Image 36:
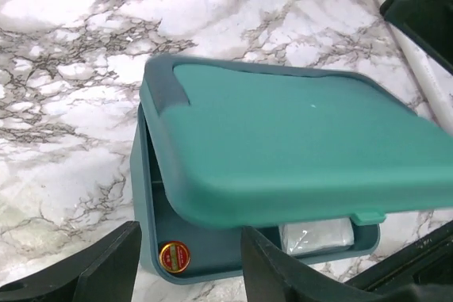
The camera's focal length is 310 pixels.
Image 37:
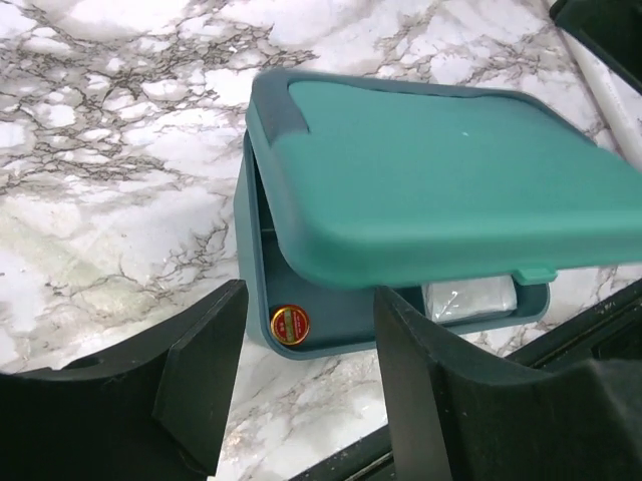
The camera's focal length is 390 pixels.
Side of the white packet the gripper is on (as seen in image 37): left
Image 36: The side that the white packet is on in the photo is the right.
